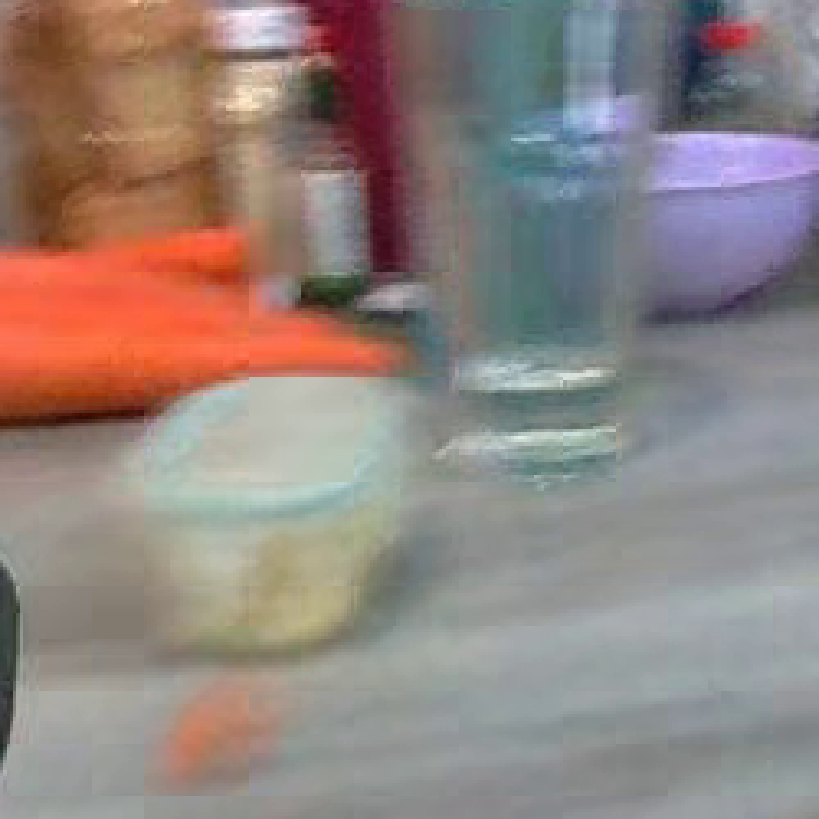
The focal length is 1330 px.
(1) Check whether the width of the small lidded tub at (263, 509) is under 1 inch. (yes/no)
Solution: no
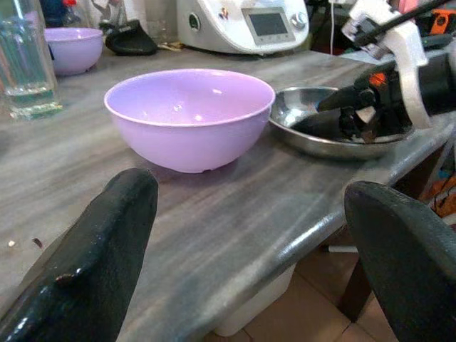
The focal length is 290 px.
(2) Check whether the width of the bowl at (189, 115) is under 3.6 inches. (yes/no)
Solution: no
